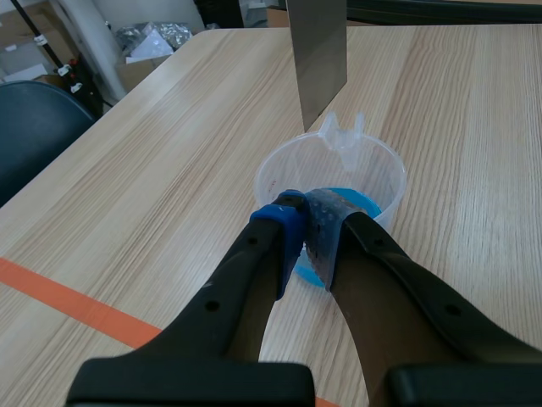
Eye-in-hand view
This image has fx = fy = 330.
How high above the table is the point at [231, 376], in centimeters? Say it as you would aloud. nineteen centimetres
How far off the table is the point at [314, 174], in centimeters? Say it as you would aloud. five centimetres
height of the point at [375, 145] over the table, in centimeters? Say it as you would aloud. nine centimetres
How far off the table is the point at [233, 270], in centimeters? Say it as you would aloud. seventeen centimetres
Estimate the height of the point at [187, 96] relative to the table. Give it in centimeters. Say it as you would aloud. zero centimetres
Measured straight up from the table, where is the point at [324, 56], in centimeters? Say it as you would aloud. sixteen centimetres
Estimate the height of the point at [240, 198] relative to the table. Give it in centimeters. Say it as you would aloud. zero centimetres
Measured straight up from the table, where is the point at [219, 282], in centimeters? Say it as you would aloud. seventeen centimetres
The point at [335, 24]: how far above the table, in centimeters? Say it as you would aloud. seventeen centimetres
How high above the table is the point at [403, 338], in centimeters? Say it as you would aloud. fifteen centimetres
